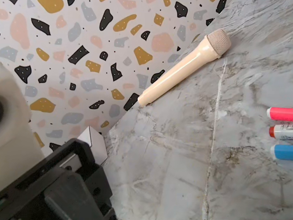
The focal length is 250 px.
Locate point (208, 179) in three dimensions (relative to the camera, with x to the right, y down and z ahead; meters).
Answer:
(0.086, 0.090, 0.348)

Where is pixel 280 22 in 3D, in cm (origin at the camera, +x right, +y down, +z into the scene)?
(23.4, -14.2, 42.9)

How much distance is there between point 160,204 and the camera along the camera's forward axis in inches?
15.02

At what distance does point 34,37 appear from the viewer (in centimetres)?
58.7

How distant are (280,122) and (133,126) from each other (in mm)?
329

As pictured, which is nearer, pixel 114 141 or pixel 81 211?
pixel 81 211

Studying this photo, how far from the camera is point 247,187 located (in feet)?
0.988

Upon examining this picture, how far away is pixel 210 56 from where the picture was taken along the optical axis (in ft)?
1.582

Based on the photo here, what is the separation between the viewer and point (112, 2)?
0.600 m

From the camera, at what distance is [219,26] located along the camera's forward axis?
56.2 cm

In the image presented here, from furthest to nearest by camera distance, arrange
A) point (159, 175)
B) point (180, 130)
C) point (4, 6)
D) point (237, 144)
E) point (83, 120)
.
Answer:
point (83, 120) > point (4, 6) > point (180, 130) > point (159, 175) > point (237, 144)

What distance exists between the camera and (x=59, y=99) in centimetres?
65.8

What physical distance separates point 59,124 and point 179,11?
43.2 cm

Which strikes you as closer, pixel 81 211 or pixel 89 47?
pixel 81 211

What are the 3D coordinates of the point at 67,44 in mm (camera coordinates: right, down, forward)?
(-196, -152, 612)

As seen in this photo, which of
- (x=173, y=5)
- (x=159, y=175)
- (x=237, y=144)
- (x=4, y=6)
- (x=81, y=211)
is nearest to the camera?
(x=81, y=211)

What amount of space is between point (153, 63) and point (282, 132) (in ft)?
1.439

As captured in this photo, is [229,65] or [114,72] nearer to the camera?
[229,65]

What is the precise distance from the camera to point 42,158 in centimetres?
15.1

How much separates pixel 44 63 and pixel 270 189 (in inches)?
21.78

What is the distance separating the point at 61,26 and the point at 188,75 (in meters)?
0.325

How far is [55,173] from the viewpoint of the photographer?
0.456 feet

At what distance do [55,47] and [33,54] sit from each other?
5.5 centimetres
